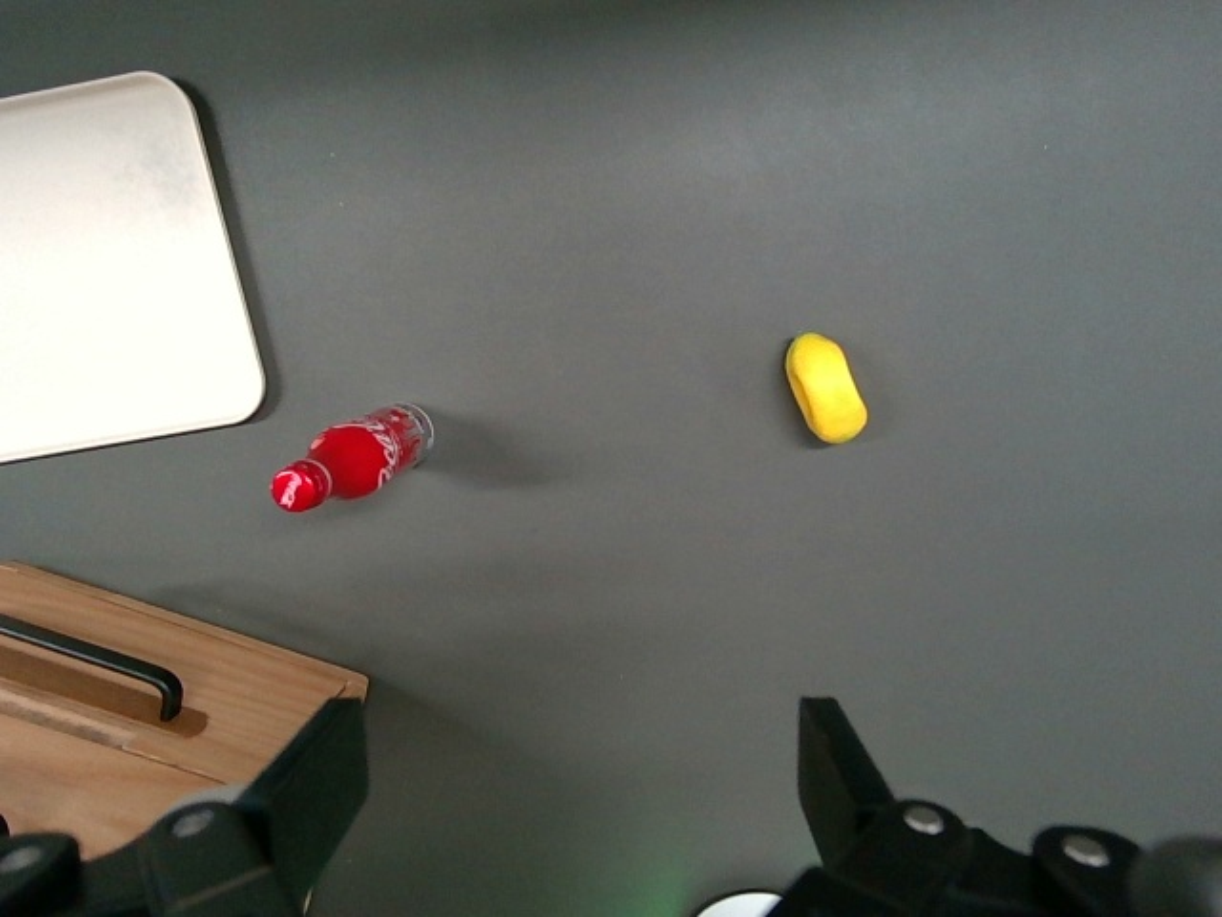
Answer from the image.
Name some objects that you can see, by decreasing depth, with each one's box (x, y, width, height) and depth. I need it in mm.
- white tray: [0, 73, 263, 389], 590 mm
- yellow plastic object: [785, 332, 84, 111], 531 mm
- wooden drawer cabinet: [0, 564, 369, 294], 487 mm
- red soda bottle: [271, 403, 162, 109], 473 mm

